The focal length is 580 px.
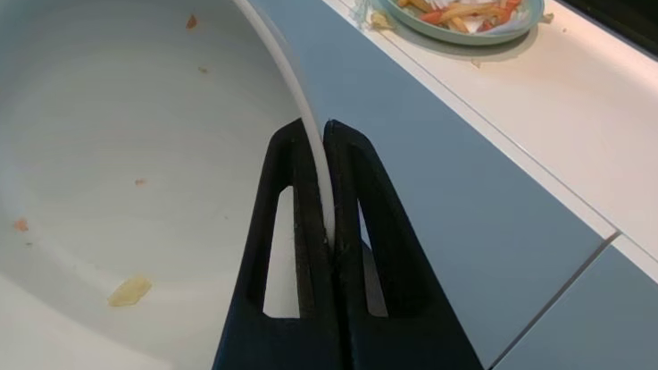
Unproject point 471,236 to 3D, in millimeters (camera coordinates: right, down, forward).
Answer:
(150, 54, 633)

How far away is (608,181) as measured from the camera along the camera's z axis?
54.3cm

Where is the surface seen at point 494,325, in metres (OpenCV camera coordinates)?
(0.182, 0.156, 0.671)

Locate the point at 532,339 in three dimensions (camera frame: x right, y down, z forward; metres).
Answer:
(0.209, 0.159, 0.625)

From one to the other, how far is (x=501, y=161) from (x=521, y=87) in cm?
10.3

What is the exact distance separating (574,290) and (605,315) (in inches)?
1.22

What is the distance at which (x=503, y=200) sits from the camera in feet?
1.878

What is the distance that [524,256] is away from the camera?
581 mm

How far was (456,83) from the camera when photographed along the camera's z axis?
23.63 inches

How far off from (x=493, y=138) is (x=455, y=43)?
13.9 centimetres

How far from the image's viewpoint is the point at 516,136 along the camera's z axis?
56.5 cm

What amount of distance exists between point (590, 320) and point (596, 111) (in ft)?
0.675

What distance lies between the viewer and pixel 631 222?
51.6cm

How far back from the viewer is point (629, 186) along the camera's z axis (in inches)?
21.31

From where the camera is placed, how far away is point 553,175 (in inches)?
21.24

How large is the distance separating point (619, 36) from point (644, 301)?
0.341m

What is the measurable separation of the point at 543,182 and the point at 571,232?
0.049 meters

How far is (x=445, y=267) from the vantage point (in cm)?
70.1
